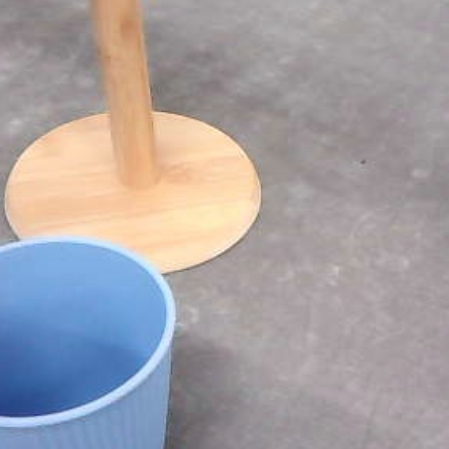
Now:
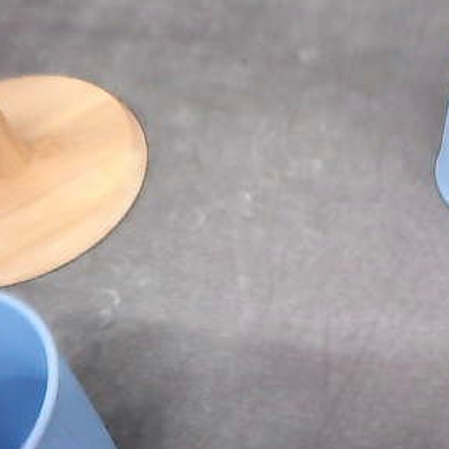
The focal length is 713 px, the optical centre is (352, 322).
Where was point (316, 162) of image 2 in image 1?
[404, 260]
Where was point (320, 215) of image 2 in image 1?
[396, 304]
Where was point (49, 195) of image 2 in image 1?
[165, 213]
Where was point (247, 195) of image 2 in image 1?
[336, 268]
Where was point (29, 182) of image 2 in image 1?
[151, 197]
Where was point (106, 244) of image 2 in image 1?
[200, 269]
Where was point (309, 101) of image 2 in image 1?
[411, 210]
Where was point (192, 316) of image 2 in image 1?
[257, 353]
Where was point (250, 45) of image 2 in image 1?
[372, 150]
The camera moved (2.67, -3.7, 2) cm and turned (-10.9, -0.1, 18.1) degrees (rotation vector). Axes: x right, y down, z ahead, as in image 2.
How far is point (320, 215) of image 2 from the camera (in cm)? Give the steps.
In image 1: (396, 304)
Lens distortion: small
With the camera's turn undone = (396, 304) rotated by (10.9, 0.1, -18.1) degrees = (369, 155)
Disparity in y = 155 - 215 = -60 px
Pixels from centre = 155 - 322 = -167 px
Depth = (focal length * move down - pixels from centre * move ahead) / disparity = (713 * (-3.7) - (-167) * 2) / (-60) = (-2638.1 - (-334)) / (-60) = -2304.1 / (-60) = 38.4 cm
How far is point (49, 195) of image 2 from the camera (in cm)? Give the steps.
In image 1: (165, 213)
Lens distortion: small
With the camera's turn undone = (165, 213) rotated by (10.9, 0.1, -18.1) degrees = (111, 138)
Disparity in x = 111 - 49 = 62 px
Pixels from centre = 111 - 352 = -241 px
Depth = (focal length * move right - pixels from centre * move ahead) / disparity = (713 * 2.67 - (-241) * 2) / 62 = (1903.71 - (-482)) / 62 = 2385.71 / 62 = 38.5 cm
